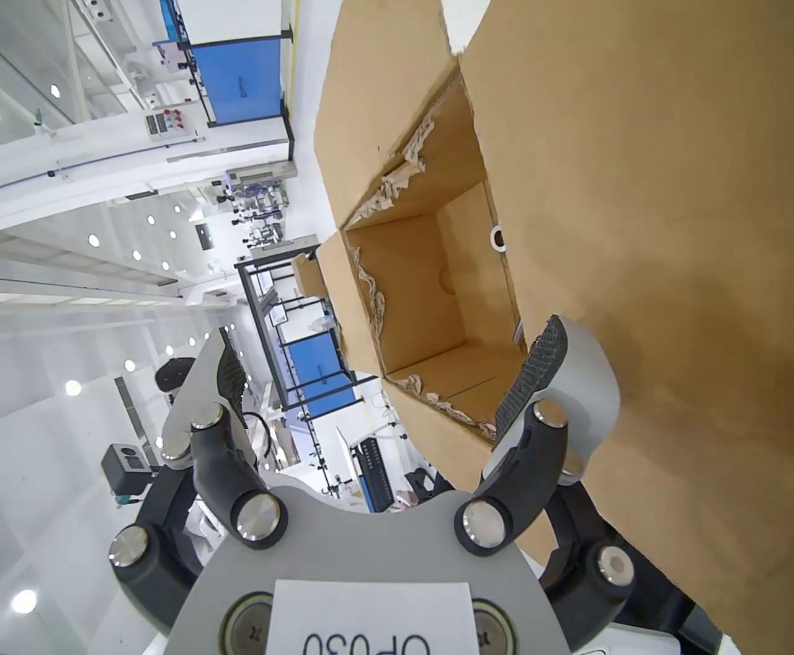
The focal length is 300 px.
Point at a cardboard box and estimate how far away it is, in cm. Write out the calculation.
Pixel: (310, 283)
Edges: (301, 254), (314, 296)
Size in pixels = √((314 - 301)² + (296 - 254)²) = 44 px
Actual size ≈ 23.1 cm
Distance = focal length · actual size / size in pixels = 300 · 23.1 / 44 = 157.5 cm
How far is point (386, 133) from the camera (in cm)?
22.4
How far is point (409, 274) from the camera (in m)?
0.468
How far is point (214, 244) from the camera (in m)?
5.669
